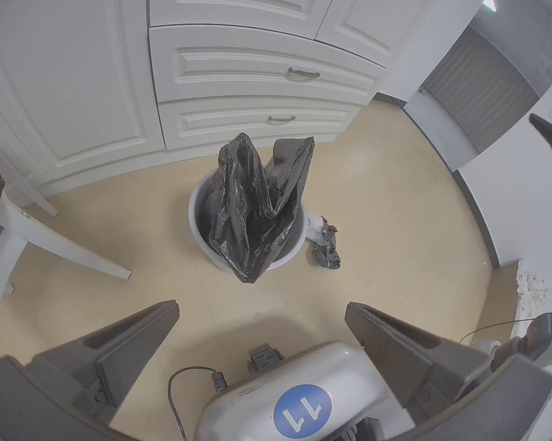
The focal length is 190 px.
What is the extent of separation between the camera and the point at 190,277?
0.468 metres

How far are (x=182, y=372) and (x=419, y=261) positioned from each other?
42.15 inches

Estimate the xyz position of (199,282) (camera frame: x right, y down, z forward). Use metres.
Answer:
(-0.208, 0.175, 0.472)

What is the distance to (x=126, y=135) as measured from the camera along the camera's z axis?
0.384 metres

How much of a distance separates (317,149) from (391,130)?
1.009 metres

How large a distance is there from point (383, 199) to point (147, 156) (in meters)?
1.041

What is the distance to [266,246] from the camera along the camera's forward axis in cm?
27.9

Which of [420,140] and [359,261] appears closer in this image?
[359,261]

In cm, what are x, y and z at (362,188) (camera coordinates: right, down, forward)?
(41.9, -15.2, 85.0)

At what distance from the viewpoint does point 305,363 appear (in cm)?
27.3

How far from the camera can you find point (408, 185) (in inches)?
40.96

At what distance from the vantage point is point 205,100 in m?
0.414

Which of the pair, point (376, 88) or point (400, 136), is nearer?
point (376, 88)

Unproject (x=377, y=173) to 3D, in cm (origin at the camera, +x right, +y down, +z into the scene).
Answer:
(57.1, -26.0, 95.5)

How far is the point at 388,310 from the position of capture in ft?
2.077

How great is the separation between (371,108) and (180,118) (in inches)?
64.14

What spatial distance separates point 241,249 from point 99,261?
0.301 meters

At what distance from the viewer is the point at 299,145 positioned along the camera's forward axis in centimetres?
29.9

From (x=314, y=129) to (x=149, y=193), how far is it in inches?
27.26

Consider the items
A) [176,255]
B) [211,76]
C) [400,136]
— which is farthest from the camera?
[400,136]

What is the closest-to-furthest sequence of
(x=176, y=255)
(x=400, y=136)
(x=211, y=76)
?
(x=211, y=76), (x=176, y=255), (x=400, y=136)

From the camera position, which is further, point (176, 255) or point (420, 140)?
point (420, 140)

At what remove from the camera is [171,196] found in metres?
0.537
